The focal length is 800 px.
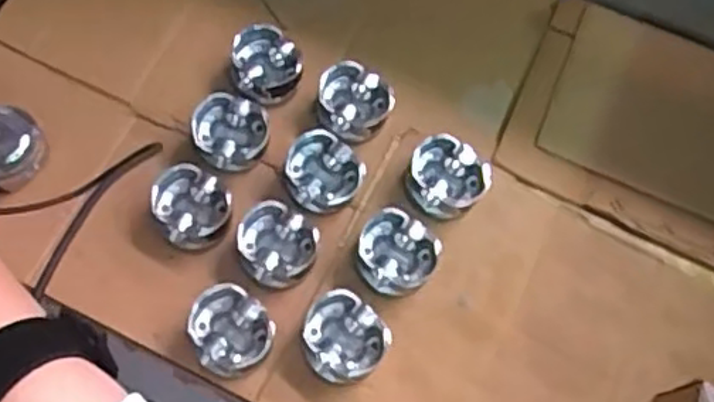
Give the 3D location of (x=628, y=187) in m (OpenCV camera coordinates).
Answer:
(0.317, -0.018, 0.967)

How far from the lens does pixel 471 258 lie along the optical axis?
88.9 cm

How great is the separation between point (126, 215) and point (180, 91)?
0.164m

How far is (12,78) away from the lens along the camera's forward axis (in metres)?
0.907

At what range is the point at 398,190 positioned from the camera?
914 mm

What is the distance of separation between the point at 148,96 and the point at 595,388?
1.922 feet

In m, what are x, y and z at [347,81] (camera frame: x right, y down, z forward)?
(-0.012, -0.139, 0.915)

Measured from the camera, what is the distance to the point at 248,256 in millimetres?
848

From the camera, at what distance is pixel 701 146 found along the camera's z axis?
981 mm

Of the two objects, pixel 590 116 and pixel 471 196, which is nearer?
pixel 471 196

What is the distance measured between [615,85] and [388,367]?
0.455 meters

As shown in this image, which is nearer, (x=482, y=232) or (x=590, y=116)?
(x=482, y=232)

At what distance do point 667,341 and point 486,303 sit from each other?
0.643ft

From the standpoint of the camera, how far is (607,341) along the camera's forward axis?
2.912 ft

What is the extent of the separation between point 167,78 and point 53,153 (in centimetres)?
15.9

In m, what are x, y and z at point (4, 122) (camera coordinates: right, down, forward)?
(-0.386, -0.086, 0.845)

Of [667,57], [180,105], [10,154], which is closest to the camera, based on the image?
[10,154]

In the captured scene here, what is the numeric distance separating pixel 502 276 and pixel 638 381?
0.562 feet

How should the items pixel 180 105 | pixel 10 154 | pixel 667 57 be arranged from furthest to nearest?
pixel 667 57
pixel 180 105
pixel 10 154

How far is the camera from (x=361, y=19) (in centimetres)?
100.9

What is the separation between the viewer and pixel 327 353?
80.5cm

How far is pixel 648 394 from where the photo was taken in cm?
86.9
